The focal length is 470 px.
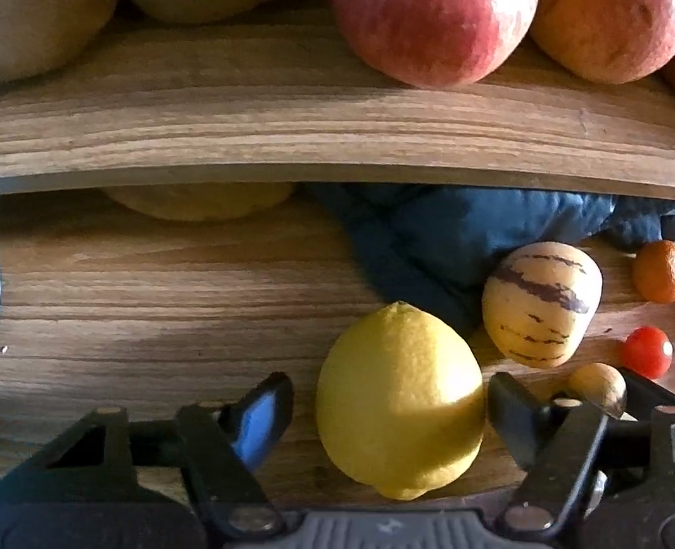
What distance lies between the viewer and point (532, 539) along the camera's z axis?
55mm

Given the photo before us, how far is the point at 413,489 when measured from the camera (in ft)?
0.408

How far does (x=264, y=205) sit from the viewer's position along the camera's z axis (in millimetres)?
187

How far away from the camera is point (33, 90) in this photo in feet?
0.417

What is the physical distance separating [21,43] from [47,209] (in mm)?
93

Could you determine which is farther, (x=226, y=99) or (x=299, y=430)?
(x=299, y=430)

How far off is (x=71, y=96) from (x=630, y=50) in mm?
186

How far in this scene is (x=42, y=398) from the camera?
160 mm

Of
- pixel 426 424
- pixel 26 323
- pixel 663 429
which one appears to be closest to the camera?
pixel 663 429

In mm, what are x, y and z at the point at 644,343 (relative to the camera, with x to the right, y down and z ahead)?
(137, 32, 178)

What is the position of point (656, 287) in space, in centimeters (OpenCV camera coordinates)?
(15.3, 0.7, 18.9)

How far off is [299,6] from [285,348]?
0.126 meters

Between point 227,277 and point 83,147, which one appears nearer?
point 83,147

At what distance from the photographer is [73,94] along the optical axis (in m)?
0.129

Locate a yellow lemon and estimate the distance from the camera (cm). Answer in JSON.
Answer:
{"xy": [401, 403], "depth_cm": 12.1}

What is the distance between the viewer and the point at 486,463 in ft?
0.556

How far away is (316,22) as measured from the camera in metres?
0.144
